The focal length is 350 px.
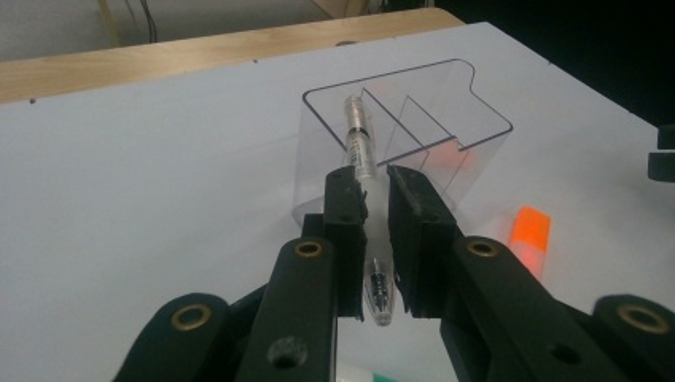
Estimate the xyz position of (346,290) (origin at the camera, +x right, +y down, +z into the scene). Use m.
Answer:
(0.002, 0.022, 0.078)

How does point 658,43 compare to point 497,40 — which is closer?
point 497,40

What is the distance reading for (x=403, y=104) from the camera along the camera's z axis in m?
0.236

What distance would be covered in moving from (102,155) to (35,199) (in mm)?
52

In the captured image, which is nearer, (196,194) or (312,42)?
(196,194)

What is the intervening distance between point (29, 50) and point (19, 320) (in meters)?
1.773

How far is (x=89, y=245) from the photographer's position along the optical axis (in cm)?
21.6

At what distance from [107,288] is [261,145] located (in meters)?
0.153

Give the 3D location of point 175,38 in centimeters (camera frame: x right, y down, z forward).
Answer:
(-74.9, -70.6, 159.0)

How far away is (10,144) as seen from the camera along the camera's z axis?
25.6cm

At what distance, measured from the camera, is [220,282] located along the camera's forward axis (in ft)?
0.702

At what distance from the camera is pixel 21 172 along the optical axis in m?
0.242

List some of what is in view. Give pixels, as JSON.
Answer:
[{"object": "clear plastic organiser", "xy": [433, 104]}, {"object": "clear pen", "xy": [362, 155]}]

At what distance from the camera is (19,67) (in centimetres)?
33.8

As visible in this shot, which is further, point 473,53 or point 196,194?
point 473,53

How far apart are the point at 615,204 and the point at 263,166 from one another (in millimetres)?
323

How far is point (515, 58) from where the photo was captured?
49.0 cm

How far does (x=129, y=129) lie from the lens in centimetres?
28.5
